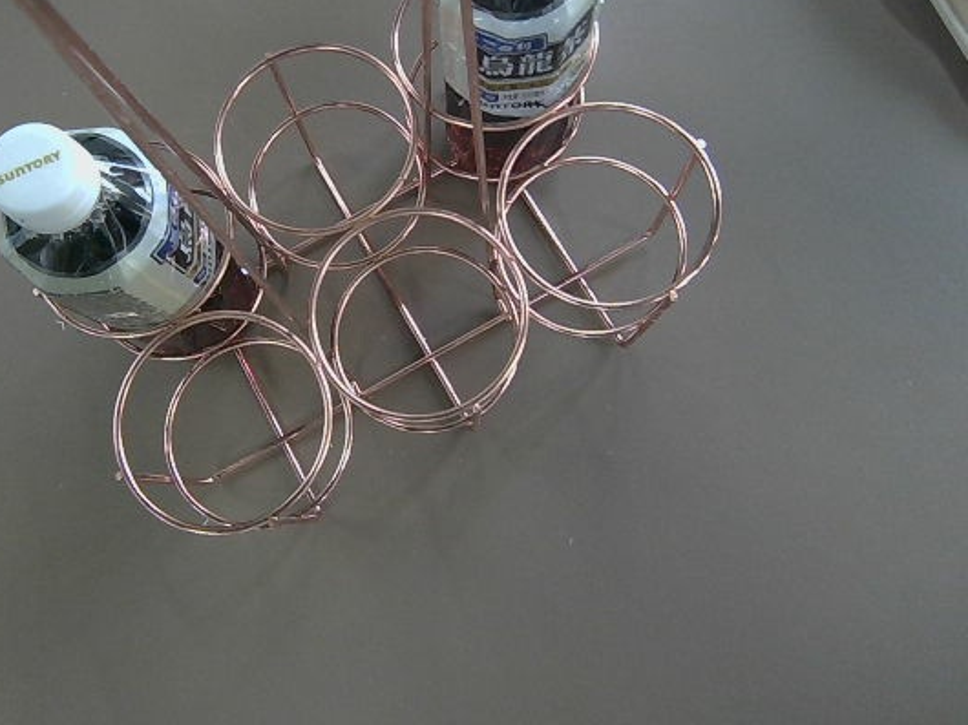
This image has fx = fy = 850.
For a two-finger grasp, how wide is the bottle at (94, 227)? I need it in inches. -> 2.1
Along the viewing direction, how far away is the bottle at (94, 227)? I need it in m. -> 0.275
